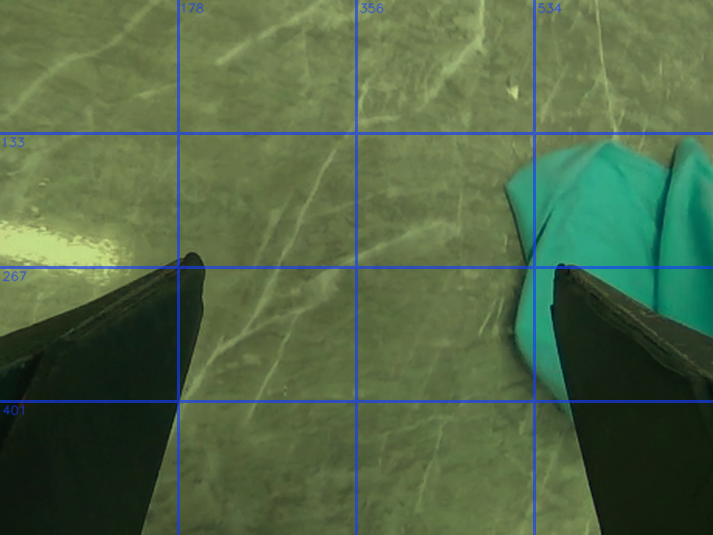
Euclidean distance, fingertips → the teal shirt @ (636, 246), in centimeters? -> around 32.6 cm
